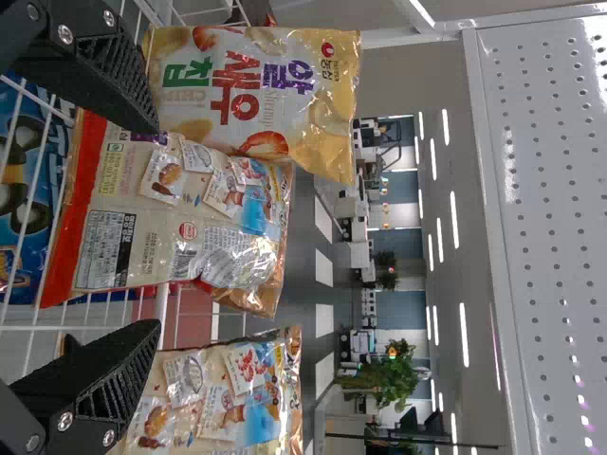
Measured from the camera, the white metal panel at (541, 228) is 0.352 metres away.
Measured from the camera, the spot at (570, 391) is 0.315 metres away.
Measured from the camera, the spot at (570, 72) is 0.385 metres away.
Measured from the camera, the spot at (549, 430) is 0.310 metres away.
